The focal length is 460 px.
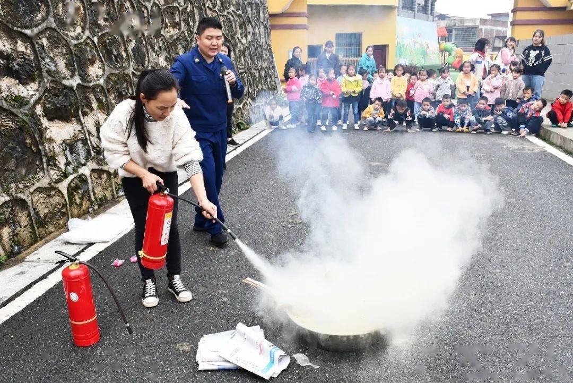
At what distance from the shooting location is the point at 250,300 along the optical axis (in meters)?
3.33

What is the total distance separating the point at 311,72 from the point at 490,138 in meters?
9.60

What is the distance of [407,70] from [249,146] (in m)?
5.94

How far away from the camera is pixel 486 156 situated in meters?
7.83

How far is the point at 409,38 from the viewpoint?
26281 millimetres

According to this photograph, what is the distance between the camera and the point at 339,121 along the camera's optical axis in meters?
12.0

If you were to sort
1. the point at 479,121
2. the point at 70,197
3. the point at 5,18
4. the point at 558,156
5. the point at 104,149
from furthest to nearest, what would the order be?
the point at 479,121
the point at 558,156
the point at 70,197
the point at 5,18
the point at 104,149

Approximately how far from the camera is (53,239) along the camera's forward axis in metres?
4.52

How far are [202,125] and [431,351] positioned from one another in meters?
2.73

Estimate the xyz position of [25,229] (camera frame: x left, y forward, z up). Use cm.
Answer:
(244, 428, -36)

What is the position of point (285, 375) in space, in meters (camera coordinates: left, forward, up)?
(0.00, 2.55, -1.02)

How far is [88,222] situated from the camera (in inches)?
190

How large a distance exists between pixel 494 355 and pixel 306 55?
59.1 feet

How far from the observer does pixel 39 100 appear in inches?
181

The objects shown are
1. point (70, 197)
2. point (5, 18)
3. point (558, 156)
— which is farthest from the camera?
point (558, 156)

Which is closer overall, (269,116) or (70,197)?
(70,197)

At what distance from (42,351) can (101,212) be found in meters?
2.71

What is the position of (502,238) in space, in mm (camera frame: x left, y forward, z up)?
(-2056, 4344, -449)

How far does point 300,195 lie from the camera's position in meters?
5.90

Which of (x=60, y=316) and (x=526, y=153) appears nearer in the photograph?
(x=60, y=316)

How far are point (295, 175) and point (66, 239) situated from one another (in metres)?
3.44

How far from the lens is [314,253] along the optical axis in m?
4.09
